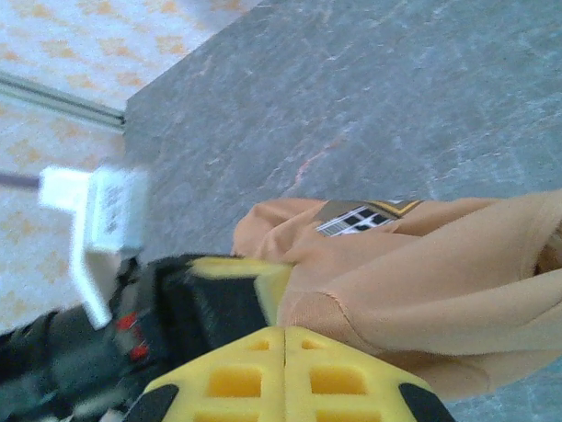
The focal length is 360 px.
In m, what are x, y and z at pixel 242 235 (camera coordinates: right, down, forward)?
(-0.044, 0.029, 0.416)

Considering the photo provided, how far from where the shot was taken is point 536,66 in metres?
0.284

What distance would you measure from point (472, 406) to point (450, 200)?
6.69 inches

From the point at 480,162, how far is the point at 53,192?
1.026 ft

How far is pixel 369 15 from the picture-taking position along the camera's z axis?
39.5cm

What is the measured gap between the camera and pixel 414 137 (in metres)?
0.345

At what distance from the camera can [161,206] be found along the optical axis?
0.628 metres

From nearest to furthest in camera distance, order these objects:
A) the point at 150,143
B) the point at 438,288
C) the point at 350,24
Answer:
the point at 438,288
the point at 350,24
the point at 150,143

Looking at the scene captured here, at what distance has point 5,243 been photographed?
0.635 m

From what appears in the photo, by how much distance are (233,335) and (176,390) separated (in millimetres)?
124

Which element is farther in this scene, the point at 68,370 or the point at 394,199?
the point at 394,199

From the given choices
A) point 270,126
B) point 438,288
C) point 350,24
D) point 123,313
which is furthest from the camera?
point 270,126

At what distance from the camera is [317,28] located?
0.441 metres

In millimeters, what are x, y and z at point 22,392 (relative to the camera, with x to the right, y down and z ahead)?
(-115, 81, 162)

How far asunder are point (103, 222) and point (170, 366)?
0.234 ft

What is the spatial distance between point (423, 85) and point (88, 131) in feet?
2.332

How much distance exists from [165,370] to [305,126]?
1.100ft

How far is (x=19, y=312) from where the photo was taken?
2.067 ft

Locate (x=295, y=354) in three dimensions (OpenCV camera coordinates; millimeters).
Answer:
(3, 30, 75)

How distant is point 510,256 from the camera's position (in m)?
0.116

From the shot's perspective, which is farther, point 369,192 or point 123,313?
point 369,192

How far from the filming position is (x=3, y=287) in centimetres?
61.9

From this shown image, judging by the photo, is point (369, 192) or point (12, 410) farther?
point (369, 192)
